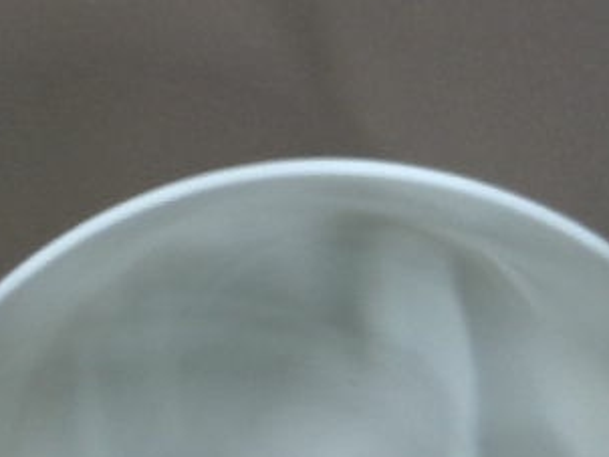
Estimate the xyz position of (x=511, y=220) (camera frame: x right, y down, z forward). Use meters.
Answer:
(0.032, -0.001, 0.147)

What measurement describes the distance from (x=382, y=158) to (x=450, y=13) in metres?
0.027

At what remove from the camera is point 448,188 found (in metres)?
0.147

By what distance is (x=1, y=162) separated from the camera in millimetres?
154

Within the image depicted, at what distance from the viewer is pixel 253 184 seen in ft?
0.488

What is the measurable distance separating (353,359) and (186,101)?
5.1cm

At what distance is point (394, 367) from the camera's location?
16.1cm

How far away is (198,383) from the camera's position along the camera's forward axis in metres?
0.159

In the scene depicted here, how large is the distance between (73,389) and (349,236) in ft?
0.169

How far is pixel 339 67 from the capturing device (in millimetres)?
155

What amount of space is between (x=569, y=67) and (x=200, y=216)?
6.6 centimetres

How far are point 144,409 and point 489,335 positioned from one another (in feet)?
0.190

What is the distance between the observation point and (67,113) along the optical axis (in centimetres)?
15.4

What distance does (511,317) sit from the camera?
15.5cm

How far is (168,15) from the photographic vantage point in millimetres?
152

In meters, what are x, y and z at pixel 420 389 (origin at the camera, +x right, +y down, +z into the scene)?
(0.019, 0.027, 0.162)

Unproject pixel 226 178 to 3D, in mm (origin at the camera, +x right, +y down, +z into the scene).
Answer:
(-12, -8, 148)

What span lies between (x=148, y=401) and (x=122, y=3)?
67 millimetres
